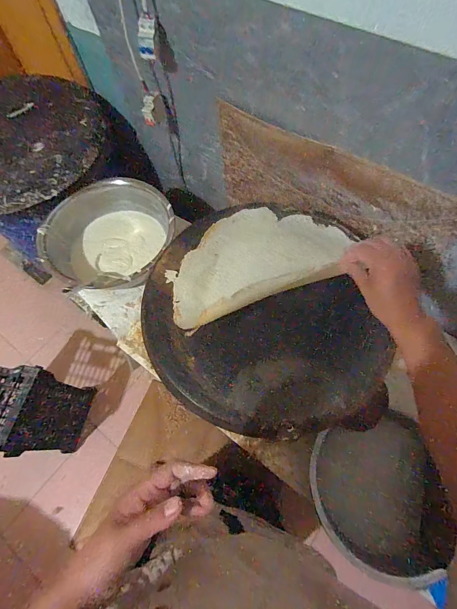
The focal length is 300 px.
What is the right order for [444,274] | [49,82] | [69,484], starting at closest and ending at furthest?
[444,274], [49,82], [69,484]

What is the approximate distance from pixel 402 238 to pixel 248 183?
48.2cm

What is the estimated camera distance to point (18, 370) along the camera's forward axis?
1063 mm

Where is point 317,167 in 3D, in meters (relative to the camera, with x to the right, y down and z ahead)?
(0.228, -0.352, 0.767)

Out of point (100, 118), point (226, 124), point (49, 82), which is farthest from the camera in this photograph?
point (100, 118)

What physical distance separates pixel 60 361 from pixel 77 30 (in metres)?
1.334

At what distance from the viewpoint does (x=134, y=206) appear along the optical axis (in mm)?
1061

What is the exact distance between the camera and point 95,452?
1341 mm

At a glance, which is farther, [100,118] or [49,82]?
[100,118]

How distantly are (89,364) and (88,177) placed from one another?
896mm

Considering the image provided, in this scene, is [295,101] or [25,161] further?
[25,161]

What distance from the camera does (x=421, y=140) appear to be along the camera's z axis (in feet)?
1.825

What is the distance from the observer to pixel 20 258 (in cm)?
152.6

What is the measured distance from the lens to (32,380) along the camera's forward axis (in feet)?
3.413

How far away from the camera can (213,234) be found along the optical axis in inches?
27.81

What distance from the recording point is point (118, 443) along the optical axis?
1.359 metres

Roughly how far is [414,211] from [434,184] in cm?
8.2

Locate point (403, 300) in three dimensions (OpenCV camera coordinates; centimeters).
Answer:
(49.6, -1.1, 84.3)

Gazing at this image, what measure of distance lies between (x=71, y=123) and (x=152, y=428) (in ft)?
4.090

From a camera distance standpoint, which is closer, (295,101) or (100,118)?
(295,101)

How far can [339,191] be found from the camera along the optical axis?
776 mm

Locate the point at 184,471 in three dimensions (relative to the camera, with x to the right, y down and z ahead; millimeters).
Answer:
(-47, 177, 319)

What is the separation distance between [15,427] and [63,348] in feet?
1.893
